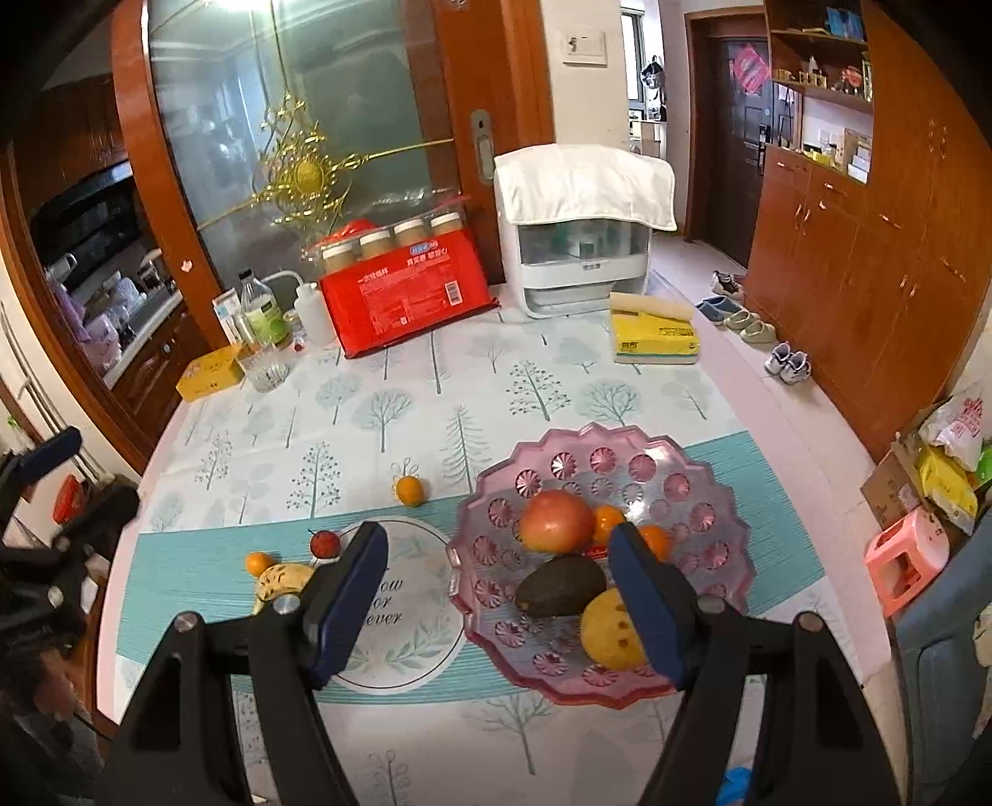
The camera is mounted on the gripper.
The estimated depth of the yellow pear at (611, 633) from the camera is 24 cm.
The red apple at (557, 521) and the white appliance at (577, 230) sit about 47 cm from each other.
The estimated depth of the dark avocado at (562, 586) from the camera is 30 cm.
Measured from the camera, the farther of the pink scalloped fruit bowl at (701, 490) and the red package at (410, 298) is the red package.
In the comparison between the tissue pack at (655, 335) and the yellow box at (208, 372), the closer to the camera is the tissue pack.
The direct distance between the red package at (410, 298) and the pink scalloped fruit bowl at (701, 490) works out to 53 cm.
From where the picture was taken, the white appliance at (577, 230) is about 55 cm away.
